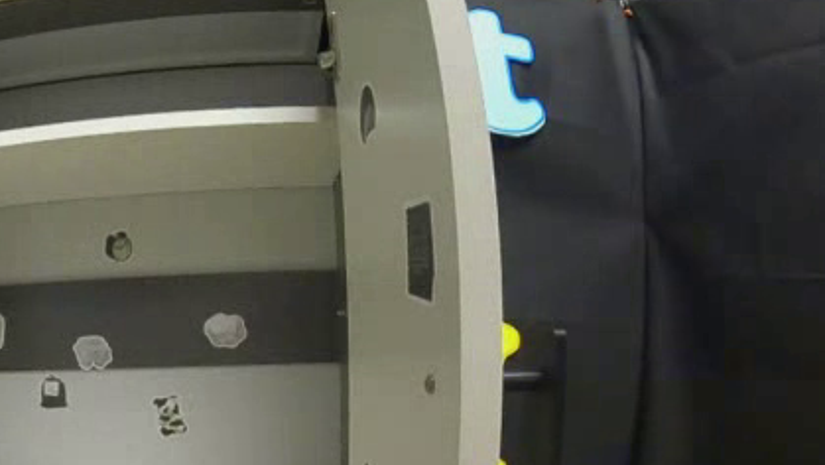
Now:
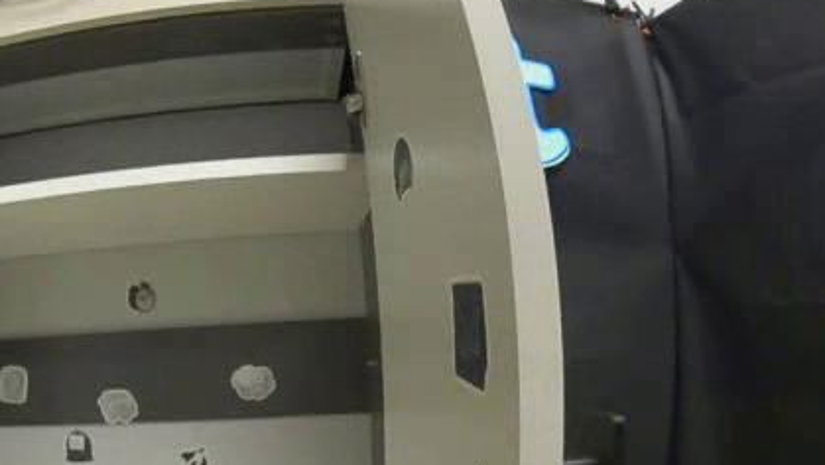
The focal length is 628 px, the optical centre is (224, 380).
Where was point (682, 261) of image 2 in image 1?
[653, 233]
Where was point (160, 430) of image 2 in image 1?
[133, 377]
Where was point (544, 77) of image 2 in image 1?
[523, 50]
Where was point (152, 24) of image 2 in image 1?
out of view
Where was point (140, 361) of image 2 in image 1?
[115, 309]
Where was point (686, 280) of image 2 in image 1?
[656, 252]
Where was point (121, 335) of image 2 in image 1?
[96, 284]
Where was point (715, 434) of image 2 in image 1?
[681, 403]
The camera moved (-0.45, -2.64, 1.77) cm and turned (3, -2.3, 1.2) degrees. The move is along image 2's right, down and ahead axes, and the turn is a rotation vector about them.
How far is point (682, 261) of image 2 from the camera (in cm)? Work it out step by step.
In image 1: (653, 233)
Lens distortion: too large to triangulate
Depth ≈ 78.5 cm
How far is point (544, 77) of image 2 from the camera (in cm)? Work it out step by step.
In image 1: (523, 50)
Lens distortion: too large to triangulate
Depth ≈ 79.2 cm
